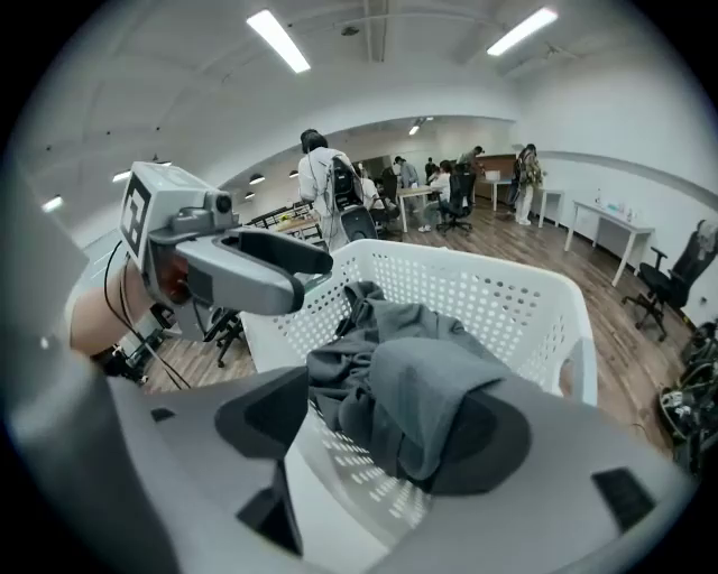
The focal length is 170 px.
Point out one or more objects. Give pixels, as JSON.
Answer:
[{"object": "clothes", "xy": [415, 377]}]

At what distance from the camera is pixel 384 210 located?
8.796 ft

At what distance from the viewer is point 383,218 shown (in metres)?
2.75

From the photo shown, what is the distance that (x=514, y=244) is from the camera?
2.16 m

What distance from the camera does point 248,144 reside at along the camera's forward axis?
2457 mm

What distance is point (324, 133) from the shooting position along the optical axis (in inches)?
97.95
